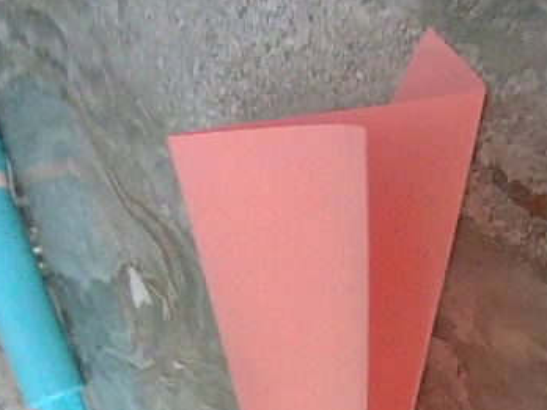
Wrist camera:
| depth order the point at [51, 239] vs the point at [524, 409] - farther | the point at [51, 239] |
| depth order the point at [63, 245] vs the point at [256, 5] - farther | the point at [63, 245] |
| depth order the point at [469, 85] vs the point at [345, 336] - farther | the point at [345, 336] |
